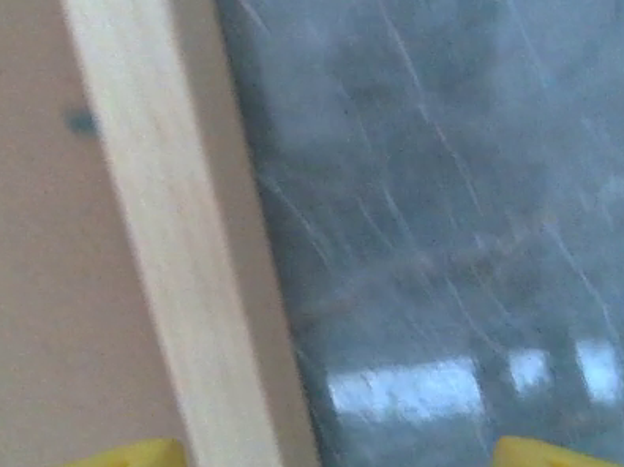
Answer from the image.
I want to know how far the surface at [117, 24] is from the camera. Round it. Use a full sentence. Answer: Measured from the camera, the surface at [117, 24] is 11 centimetres away.
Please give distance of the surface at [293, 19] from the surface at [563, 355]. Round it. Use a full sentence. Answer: The surface at [293, 19] and the surface at [563, 355] are 9 centimetres apart.
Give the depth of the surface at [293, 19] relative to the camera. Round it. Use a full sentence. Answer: The surface at [293, 19] is at a depth of 12 centimetres.
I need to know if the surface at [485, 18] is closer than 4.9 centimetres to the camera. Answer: No.
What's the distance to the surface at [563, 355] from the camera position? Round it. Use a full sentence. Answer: The camera sees the surface at [563, 355] at a depth of 13 centimetres.
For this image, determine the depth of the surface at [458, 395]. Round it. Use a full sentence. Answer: The distance between the lens and the surface at [458, 395] is 14 centimetres.
